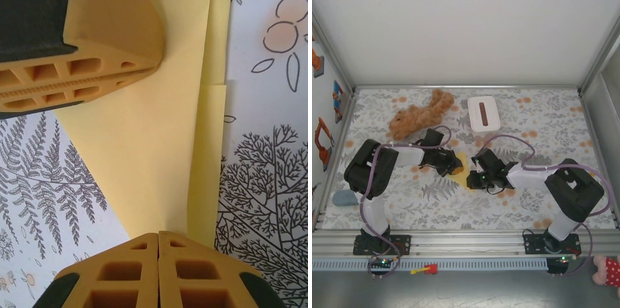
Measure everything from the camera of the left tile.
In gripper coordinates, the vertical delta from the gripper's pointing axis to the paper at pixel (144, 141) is 3.1 centimetres up.
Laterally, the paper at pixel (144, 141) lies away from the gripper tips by 0.6 centimetres left.
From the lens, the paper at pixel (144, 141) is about 10.3 centimetres away.
